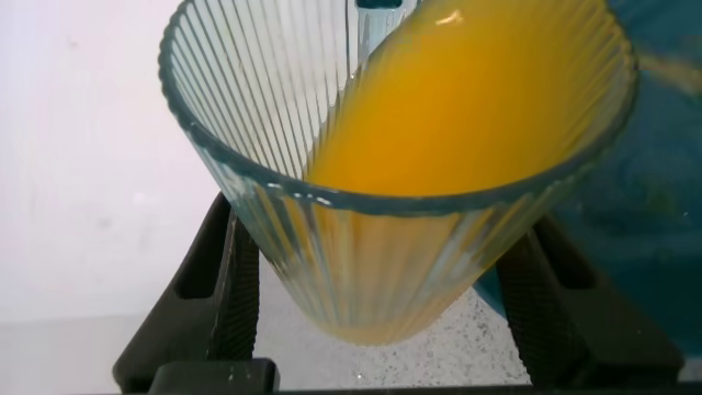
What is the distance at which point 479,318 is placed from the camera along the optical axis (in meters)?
0.271

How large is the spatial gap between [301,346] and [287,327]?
4.6 centimetres

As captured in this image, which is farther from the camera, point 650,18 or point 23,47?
point 23,47

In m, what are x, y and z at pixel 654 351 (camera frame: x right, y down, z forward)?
(0.057, 0.029, 0.065)

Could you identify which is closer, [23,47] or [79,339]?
[23,47]

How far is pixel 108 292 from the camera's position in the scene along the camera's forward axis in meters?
0.812

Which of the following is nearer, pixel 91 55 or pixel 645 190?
pixel 645 190

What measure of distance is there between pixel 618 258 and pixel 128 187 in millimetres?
560

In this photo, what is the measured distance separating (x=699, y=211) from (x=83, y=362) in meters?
1.011

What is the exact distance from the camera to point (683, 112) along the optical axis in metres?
0.181

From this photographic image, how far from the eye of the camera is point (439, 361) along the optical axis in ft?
0.977

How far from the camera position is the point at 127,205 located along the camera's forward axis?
1.794 feet

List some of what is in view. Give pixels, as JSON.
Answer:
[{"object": "cup", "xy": [274, 143]}, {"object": "liquid", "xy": [472, 110]}]

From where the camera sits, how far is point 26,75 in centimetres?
33.4

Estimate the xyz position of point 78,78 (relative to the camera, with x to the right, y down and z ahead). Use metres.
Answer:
(-0.260, -0.115, 0.343)

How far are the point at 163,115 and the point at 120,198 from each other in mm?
201

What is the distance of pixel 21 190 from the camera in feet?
1.542

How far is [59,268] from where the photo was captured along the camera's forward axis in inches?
26.89
